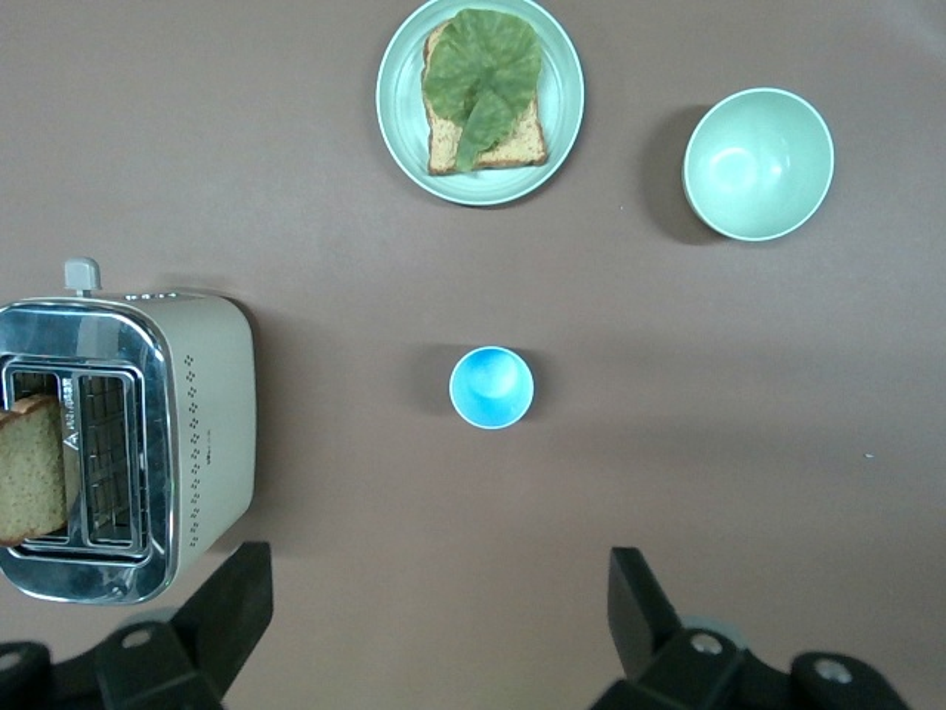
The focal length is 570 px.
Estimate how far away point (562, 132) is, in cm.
55.6
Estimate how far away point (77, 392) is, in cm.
44.4
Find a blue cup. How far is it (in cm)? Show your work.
Pixel: (491, 380)
Edge pixels: (450, 387), (532, 387)
Span in the image = 532 − 450 = 82 px
True span ≈ 8.4 cm
Depth = focal length × true span / span in the image = 570 × 8.4 / 82 = 58.4 cm
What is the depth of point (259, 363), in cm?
61.4
